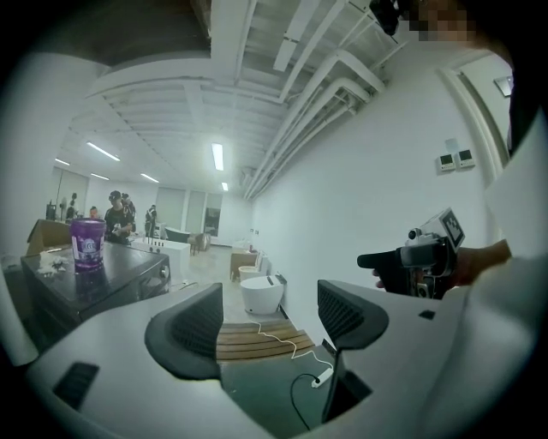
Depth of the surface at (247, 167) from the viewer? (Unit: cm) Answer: approximately 326.4 centimeters
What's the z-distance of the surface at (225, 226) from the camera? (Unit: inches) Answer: approximately 187.0 inches
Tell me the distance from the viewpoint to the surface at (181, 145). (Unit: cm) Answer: approximately 224.4 centimeters
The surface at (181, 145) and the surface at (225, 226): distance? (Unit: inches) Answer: approximately 123.3 inches
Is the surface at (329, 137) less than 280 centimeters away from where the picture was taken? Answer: yes
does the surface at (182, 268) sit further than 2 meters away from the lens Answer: yes
